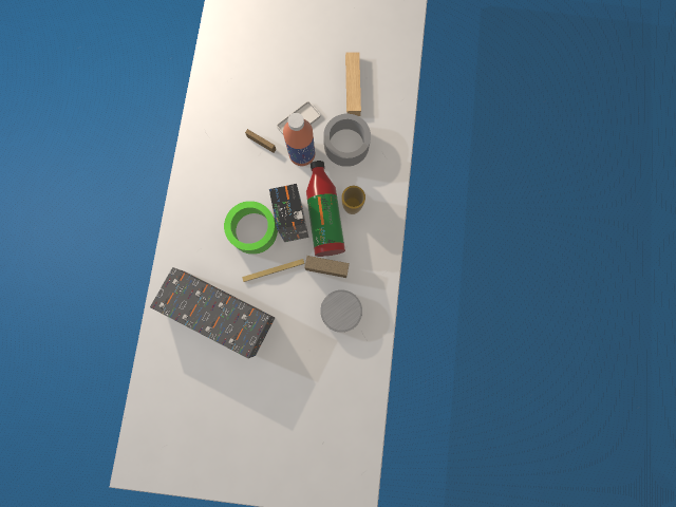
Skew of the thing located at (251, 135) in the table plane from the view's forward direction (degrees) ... 61 deg
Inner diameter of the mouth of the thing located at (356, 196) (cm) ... 4.1 centimeters
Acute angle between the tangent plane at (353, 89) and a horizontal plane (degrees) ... 0 deg
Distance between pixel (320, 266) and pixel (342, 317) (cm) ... 11.1 centimeters
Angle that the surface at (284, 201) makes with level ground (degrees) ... 0 deg
